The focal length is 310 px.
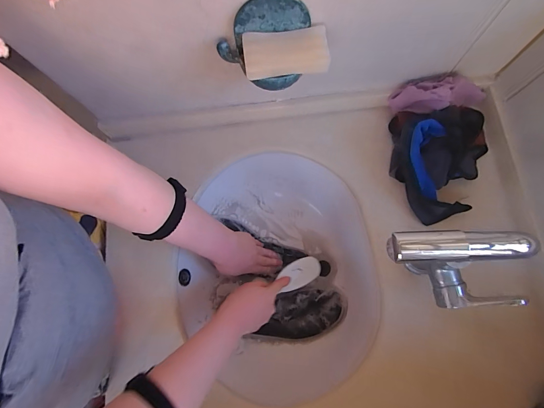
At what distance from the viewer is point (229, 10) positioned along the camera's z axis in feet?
1.137

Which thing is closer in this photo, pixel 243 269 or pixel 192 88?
pixel 192 88

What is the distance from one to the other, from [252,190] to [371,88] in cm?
30.1

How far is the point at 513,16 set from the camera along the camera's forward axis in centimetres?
39.2

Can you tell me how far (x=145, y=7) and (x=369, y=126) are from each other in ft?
1.268

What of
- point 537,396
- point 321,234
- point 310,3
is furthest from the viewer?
point 321,234

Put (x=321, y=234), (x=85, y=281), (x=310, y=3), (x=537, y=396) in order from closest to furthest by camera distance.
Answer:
(x=310, y=3) → (x=85, y=281) → (x=537, y=396) → (x=321, y=234)

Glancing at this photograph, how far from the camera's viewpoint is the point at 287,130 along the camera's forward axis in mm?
565

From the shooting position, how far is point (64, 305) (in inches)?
13.99

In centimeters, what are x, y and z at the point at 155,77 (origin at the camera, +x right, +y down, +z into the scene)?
(-16.6, -18.1, 44.7)

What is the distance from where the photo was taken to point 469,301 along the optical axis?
0.405m

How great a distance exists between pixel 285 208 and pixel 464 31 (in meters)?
0.431

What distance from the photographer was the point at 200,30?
37.4 cm

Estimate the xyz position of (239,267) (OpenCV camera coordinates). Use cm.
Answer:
(-5.8, 11.4, 54.9)

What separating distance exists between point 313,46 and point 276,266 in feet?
1.399

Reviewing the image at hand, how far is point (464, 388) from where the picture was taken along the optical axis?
0.480 meters

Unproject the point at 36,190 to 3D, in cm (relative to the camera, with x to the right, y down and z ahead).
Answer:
(-21.7, -1.3, 29.0)

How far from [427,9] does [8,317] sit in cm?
54.6

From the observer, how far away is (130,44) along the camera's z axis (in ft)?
1.270

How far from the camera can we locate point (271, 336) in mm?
602

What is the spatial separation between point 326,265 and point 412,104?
0.368m

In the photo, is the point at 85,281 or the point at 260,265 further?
the point at 260,265
